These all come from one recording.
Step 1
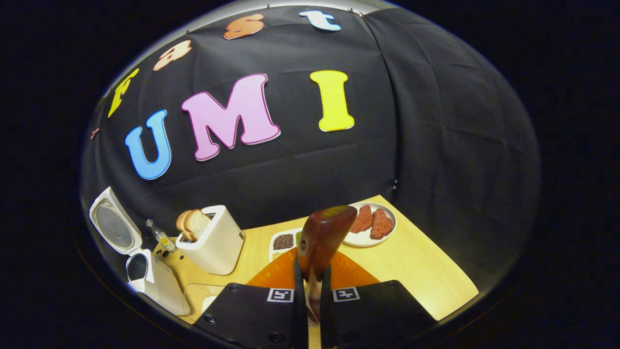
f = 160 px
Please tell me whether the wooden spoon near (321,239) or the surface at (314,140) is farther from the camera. The surface at (314,140).
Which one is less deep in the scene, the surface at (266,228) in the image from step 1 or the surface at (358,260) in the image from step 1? The surface at (358,260) in the image from step 1.
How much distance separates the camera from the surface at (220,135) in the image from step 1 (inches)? 19.4 inches.
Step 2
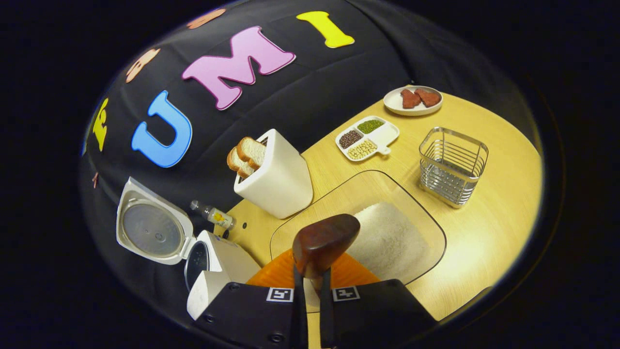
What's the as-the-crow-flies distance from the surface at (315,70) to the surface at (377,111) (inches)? 11.8 inches.
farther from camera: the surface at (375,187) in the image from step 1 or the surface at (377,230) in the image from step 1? The surface at (375,187) in the image from step 1.
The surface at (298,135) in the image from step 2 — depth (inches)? 23.9 inches.
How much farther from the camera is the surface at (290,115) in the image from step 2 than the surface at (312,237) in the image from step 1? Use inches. 18.7 inches.
